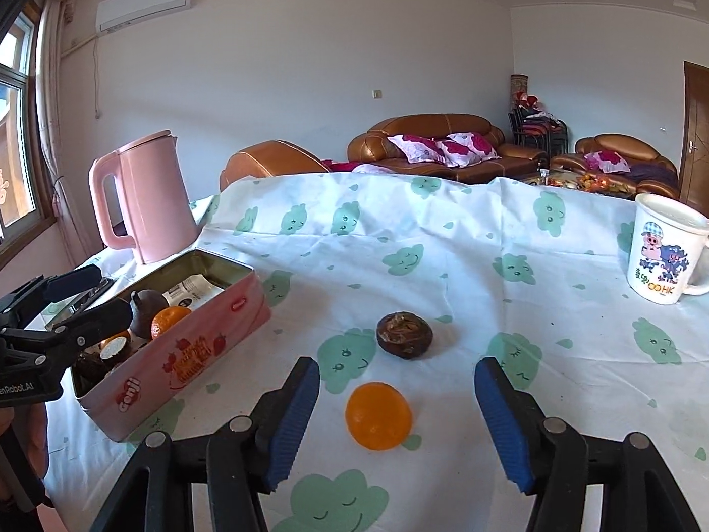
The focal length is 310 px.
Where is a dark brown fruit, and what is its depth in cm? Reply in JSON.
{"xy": [404, 334], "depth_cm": 21.5}
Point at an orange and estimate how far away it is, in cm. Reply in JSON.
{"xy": [379, 414], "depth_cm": 15.0}
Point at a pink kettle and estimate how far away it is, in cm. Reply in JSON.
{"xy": [152, 193], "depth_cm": 37.9}
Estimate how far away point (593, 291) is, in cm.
26.9
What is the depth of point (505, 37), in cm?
326.1
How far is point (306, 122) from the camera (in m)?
2.341
